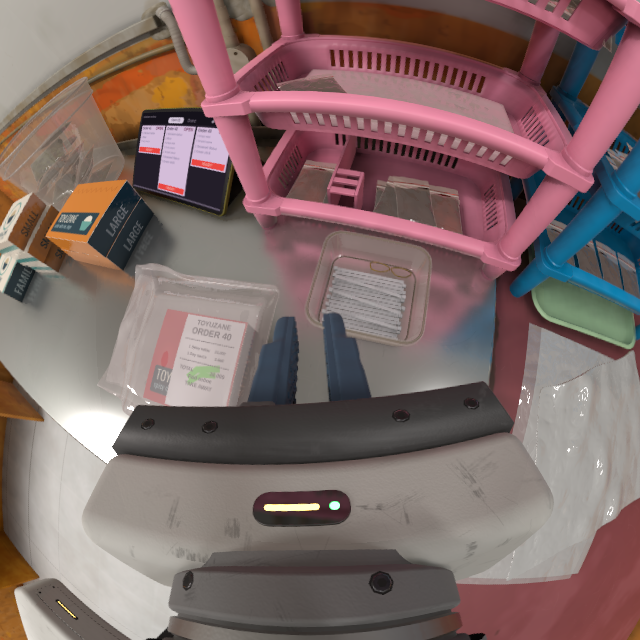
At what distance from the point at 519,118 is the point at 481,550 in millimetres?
427

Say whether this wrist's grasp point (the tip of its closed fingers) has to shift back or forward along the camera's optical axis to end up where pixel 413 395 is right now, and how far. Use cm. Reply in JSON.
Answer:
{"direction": "back", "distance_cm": 8.9}

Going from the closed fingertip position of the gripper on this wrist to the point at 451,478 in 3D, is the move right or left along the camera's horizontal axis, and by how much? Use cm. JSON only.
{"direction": "right", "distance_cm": 3.3}

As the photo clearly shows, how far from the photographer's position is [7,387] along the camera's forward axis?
3.603 feet

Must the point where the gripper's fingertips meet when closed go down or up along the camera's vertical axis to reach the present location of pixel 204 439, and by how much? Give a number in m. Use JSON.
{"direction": "down", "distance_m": 0.025}

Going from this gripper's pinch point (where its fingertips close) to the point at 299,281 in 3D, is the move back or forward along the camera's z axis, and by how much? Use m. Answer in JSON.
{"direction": "forward", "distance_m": 0.202}

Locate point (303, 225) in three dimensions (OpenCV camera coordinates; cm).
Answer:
(-2.4, -13.6, 39.5)

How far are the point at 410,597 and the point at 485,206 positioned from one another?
0.47 meters

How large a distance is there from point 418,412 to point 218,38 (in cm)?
28.1

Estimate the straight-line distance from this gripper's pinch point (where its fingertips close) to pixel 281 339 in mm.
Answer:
32

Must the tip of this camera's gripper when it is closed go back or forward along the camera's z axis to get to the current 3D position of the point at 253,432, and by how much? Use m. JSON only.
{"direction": "back", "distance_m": 0.097}

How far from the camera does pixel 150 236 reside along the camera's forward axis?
41.9 cm

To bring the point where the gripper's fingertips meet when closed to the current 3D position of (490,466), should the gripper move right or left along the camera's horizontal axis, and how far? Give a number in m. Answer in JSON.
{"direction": "right", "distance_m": 0.043}

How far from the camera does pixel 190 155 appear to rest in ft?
1.25

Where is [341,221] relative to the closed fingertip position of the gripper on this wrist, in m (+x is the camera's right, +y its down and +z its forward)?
(0.031, -0.124, 0.166)

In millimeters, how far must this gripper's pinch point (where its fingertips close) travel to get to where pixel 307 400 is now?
175

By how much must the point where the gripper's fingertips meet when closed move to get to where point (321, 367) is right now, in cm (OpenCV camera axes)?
(0.7, 4.9, 16.4)

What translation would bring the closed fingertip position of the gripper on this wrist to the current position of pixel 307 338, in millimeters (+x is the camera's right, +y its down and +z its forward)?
(-9, 16, 177)

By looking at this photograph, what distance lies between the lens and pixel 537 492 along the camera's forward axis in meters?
0.04

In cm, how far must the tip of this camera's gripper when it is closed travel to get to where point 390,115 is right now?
17.6
